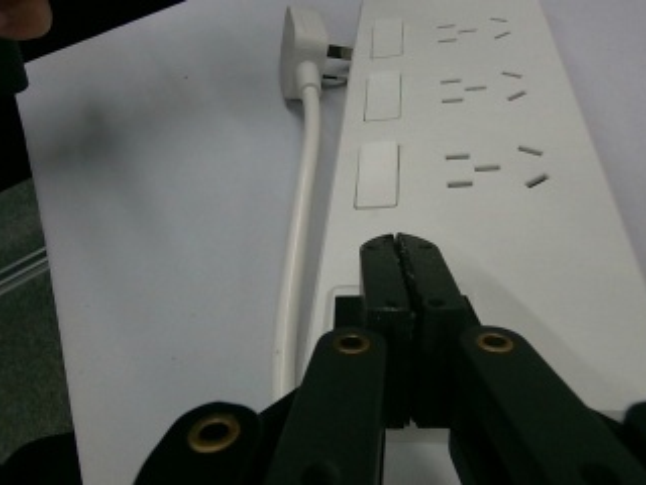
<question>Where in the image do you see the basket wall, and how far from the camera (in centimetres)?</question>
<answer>no basket wall in view</answer>
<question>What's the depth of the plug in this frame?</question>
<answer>19.9 cm</answer>
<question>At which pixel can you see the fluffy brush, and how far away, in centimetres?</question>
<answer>no fluffy brush visible</answer>
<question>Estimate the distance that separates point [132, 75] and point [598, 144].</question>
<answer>26.7 cm</answer>
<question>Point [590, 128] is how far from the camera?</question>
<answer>17.0 cm</answer>
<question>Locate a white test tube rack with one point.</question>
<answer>no white test tube rack visible</answer>
